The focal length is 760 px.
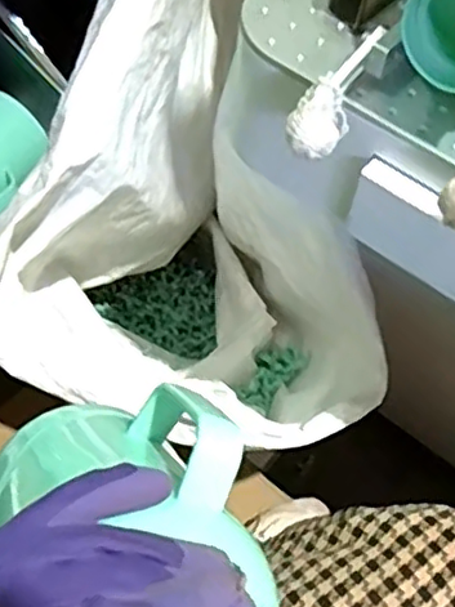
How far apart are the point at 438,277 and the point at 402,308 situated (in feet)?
1.513

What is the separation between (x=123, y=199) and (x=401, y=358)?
0.422 metres

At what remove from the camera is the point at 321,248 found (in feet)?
2.707

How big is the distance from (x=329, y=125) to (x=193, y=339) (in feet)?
2.203

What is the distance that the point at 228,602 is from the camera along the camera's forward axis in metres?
0.243

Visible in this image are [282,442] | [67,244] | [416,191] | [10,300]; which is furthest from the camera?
[67,244]

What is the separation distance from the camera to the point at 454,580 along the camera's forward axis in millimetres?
404

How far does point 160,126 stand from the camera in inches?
36.48

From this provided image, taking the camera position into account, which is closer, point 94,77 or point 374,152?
point 374,152

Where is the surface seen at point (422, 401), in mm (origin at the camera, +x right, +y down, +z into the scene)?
(259, 130, 1004)

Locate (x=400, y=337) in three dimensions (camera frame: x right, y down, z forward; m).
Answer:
(0.228, 0.044, 0.999)

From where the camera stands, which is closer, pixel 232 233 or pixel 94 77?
pixel 94 77

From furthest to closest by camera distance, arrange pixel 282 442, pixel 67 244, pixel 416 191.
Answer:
pixel 67 244, pixel 282 442, pixel 416 191

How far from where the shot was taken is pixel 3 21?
2.863 ft

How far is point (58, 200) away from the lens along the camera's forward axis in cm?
79.0

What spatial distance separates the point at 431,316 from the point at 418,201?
49.0cm

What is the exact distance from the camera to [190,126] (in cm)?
105.5

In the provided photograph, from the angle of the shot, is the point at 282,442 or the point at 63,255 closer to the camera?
the point at 282,442

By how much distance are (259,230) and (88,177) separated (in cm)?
22.6

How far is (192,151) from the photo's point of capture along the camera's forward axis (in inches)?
42.60

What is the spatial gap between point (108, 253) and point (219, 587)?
0.794m

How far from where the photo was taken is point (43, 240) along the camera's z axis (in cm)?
81.4

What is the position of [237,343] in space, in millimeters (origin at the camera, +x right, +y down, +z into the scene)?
(13, 51, 960)
